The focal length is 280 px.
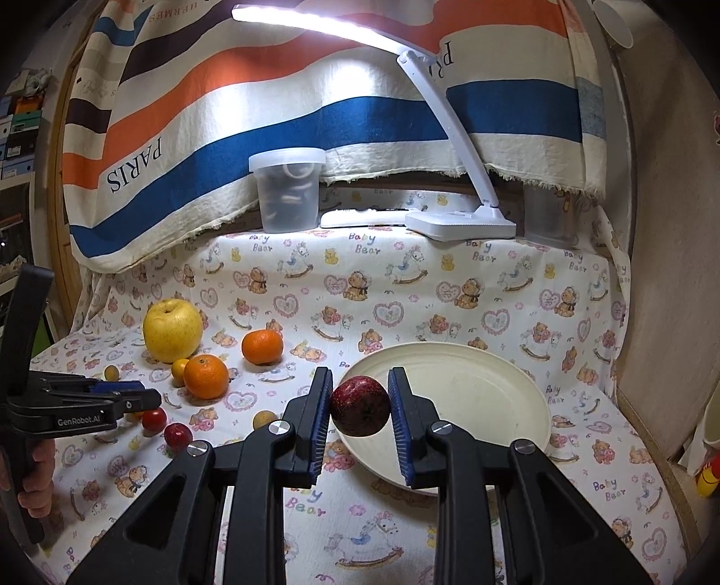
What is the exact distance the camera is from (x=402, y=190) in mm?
384

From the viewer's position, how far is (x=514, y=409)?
22.1 cm

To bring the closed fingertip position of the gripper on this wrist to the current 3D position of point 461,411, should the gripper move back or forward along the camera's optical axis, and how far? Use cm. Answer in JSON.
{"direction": "forward", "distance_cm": 10.2}

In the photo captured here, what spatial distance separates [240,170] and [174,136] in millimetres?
121

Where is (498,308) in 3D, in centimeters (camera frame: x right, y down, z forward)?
(16.6, 0.5, 30.2)

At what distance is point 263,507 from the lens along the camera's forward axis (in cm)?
4.8

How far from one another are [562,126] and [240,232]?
1.413 ft

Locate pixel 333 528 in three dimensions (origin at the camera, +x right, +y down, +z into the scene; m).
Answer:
(-0.017, 0.145, 0.134)

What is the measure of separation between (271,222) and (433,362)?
0.264 m

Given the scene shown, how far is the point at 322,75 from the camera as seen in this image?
0.903 ft

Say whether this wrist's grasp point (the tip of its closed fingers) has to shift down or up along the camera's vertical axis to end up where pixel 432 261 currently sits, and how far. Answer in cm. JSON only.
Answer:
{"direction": "up", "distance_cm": 8.3}

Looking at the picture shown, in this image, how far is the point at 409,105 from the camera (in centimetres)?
31.4

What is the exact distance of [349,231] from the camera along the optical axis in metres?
0.318

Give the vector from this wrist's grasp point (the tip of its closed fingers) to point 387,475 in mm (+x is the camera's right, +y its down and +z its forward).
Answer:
(16, 72, 21)

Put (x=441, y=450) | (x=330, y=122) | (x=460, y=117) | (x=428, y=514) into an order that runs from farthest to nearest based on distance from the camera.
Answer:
1. (x=330, y=122)
2. (x=460, y=117)
3. (x=428, y=514)
4. (x=441, y=450)

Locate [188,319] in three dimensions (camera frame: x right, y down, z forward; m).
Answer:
(-0.215, 0.020, 0.298)

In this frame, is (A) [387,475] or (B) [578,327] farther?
(B) [578,327]

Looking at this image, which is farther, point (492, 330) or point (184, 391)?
point (492, 330)

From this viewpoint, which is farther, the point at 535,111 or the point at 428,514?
the point at 535,111

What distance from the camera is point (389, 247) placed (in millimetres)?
302

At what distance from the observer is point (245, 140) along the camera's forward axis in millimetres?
310

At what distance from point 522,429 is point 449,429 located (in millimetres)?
181

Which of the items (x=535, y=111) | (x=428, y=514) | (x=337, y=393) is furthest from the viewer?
(x=535, y=111)

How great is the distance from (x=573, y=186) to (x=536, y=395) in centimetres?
21.2

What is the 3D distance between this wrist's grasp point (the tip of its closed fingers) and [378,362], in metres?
0.165

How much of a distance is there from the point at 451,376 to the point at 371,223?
213mm

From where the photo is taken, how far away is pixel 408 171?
1.298ft
